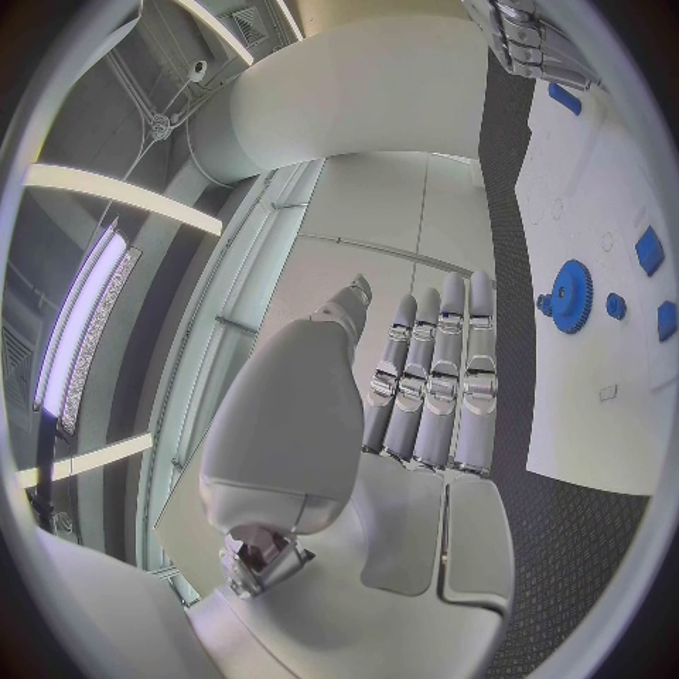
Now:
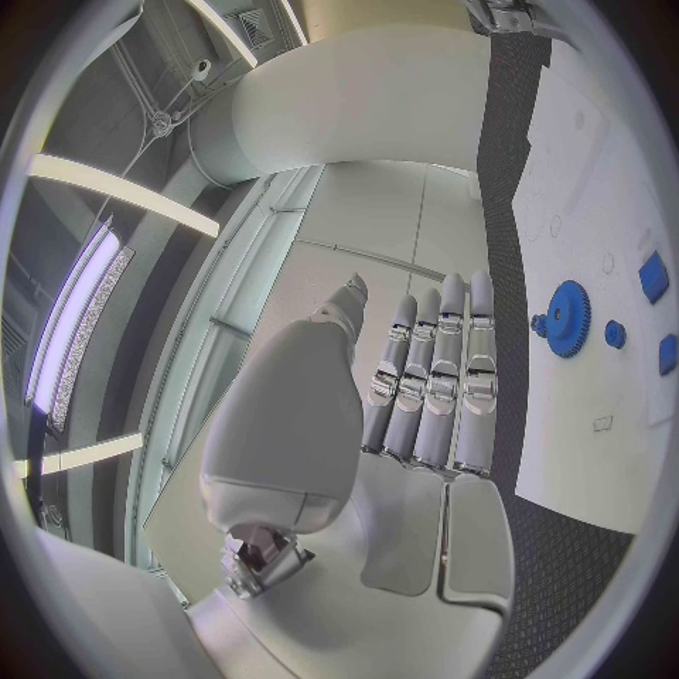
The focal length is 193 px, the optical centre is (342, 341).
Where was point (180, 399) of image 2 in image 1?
[188, 399]
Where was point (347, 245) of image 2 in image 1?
[350, 237]
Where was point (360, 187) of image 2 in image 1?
[361, 179]
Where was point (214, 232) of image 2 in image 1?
[217, 231]
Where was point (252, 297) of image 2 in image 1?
[257, 294]
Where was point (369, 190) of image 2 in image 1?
[371, 181]
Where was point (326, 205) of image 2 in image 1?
[328, 199]
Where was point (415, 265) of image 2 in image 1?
[419, 255]
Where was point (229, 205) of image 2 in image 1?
[231, 203]
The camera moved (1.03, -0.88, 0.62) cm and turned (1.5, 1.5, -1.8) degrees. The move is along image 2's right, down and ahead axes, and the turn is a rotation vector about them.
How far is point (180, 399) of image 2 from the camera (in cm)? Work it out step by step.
Same point in image 1: (188, 399)
Lens distortion: too large to triangulate
Depth by eye ~ 150.9 cm
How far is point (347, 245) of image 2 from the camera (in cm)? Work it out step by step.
Same point in image 1: (350, 237)
Lens distortion: too large to triangulate
Depth by eye ~ 135.2 cm
